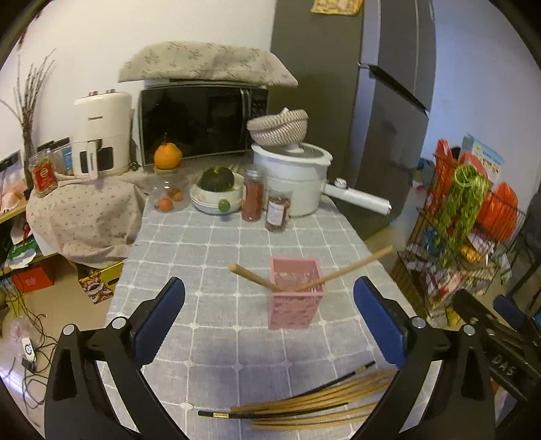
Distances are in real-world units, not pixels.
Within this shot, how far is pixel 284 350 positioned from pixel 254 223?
353 millimetres

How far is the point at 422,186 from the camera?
1.985 m

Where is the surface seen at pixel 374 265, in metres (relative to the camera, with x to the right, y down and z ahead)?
(0.254, 0.106, 0.456)

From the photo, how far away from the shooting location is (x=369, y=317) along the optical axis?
88 mm

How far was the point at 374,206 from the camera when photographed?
528 mm

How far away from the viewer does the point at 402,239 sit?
3.718ft

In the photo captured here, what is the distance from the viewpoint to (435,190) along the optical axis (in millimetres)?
479

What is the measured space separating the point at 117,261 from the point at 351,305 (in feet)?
2.430

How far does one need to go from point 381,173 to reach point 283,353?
79.8 centimetres

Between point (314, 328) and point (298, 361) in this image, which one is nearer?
point (298, 361)

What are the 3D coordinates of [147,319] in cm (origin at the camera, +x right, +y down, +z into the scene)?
(-5.1, 4.0, 6.8)

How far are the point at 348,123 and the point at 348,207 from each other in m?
0.316

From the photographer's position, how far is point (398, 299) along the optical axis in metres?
0.361

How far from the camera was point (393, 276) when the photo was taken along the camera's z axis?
0.676 m

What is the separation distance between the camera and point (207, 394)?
0.654 feet

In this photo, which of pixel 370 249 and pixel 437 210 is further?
pixel 370 249

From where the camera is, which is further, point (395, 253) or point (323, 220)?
point (395, 253)

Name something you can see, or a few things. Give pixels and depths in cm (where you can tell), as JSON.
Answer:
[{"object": "pink slotted holder", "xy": [297, 293], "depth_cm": 25.7}, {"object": "black chopstick", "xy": [268, 416]}, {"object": "microwave", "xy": [203, 122], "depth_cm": 58.5}, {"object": "white pot", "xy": [291, 176], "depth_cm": 51.7}, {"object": "squash", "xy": [216, 189], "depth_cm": 55.3}, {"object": "grey checked tablecloth", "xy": [220, 243], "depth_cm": 47.6}]
